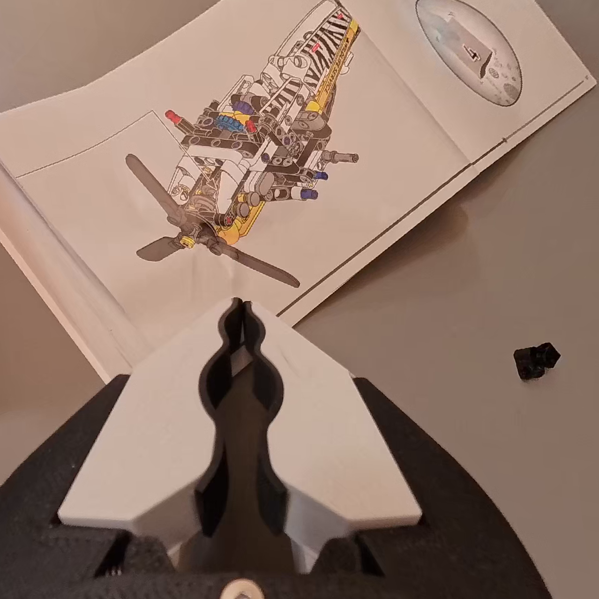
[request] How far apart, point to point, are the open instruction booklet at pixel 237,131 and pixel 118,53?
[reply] The distance of the open instruction booklet at pixel 237,131 from pixel 118,53 is about 6.5 cm.
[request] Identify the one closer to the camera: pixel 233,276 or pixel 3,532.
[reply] Of pixel 3,532 and pixel 233,276, the one nearer the lens is pixel 3,532.
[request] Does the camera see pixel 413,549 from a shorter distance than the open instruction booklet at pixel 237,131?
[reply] yes
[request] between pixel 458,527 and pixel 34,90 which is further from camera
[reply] Comparing how far pixel 458,527 and pixel 34,90 are from the camera, the farther is pixel 34,90.
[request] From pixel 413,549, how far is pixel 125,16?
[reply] A string stretched from pixel 413,549 to pixel 125,16 would measure 22.9 cm.
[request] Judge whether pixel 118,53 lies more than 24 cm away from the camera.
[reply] no
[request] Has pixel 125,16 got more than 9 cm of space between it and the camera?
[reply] yes
